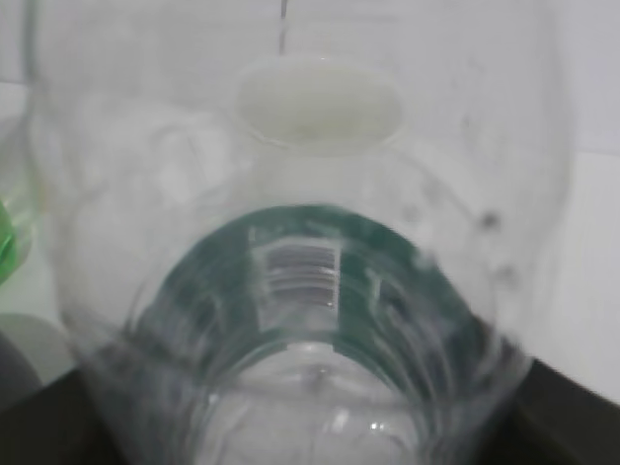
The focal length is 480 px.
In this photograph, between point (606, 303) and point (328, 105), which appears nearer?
point (606, 303)

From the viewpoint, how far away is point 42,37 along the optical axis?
0.32m

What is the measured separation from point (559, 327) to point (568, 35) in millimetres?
178

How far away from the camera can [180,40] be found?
324 millimetres

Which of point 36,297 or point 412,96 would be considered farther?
point 412,96

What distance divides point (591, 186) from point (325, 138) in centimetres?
17.6

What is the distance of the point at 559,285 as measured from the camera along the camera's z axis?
25.1 centimetres

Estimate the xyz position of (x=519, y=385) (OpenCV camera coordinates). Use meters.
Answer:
(0.031, 0.023, 0.074)

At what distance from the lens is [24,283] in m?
0.23

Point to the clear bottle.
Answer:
(300, 272)

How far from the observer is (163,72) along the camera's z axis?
325 mm

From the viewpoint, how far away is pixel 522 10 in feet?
0.94

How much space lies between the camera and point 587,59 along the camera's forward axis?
298mm

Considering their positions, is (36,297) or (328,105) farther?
(328,105)

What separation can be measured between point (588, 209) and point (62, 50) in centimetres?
35.1

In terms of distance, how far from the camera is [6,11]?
31.9 cm

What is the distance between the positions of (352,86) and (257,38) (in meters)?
0.07

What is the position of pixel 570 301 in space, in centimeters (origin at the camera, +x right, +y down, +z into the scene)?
(13.0, 3.4, 24.4)
